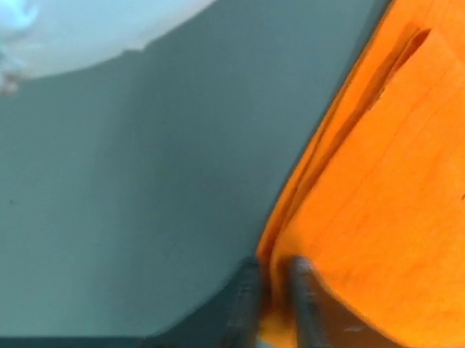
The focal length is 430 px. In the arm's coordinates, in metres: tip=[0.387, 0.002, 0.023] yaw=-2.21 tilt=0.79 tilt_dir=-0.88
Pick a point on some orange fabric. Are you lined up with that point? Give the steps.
Orange fabric: pixel (446, 200)
Going straight down, the gripper lands at: (273, 266)
Error right in the image ≈ 0.064 m
Error up in the image ≈ 0.023 m
Image right, in the arm's axes = (cos(yaw), sin(yaw)) = (cos(-2.21), sin(-2.21)) = (-0.597, -0.803)
Image up, in the arm's axes = (-sin(yaw), cos(yaw)) = (0.803, -0.597)
Move = error right · image right + error up · image up = 0.064 · (-0.597, -0.803) + 0.023 · (0.803, -0.597) = (-0.020, -0.065) m
Target = tip + move = (0.387, 0.002) + (-0.020, -0.065) = (0.367, -0.063) m
Length of the move = √((-0.020)² + (-0.065)²) = 0.068 m
Lined up (within 0.02 m)? 0.068 ≥ 0.02, so no
